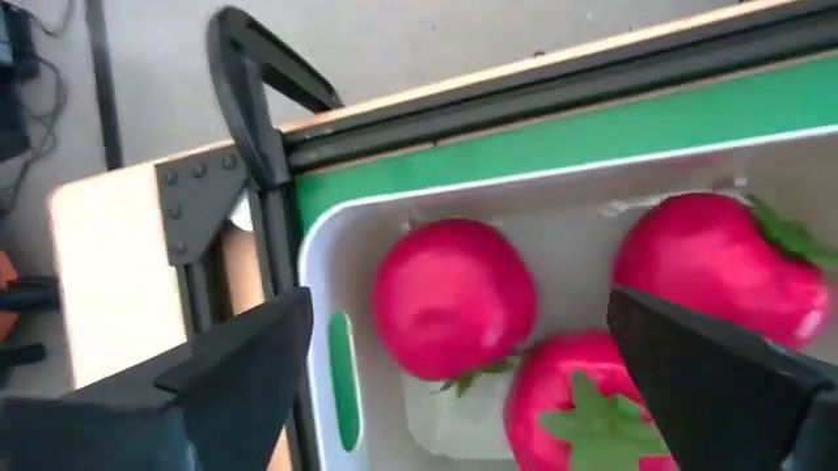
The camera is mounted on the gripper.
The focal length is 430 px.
[request] What's the along-axis gap between the gripper tips and the tub @ <343, 275>? No need to be exact.
[reply] It's 6 cm.
[request] Looking at the image, does the tub @ <343, 275> sit to the right of the end effector? (yes/no)
[reply] No.
